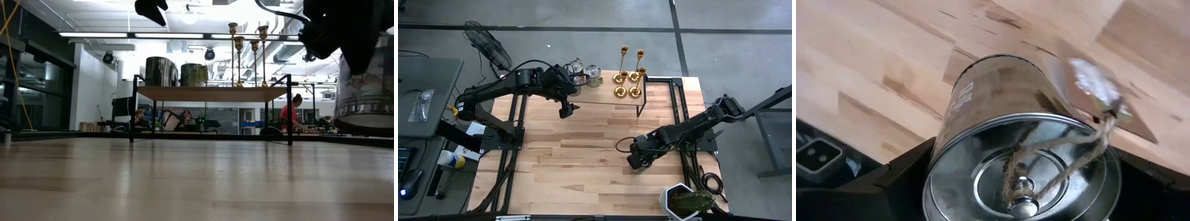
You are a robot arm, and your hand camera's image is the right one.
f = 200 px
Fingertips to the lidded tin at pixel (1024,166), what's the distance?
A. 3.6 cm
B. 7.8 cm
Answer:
A. 3.6 cm
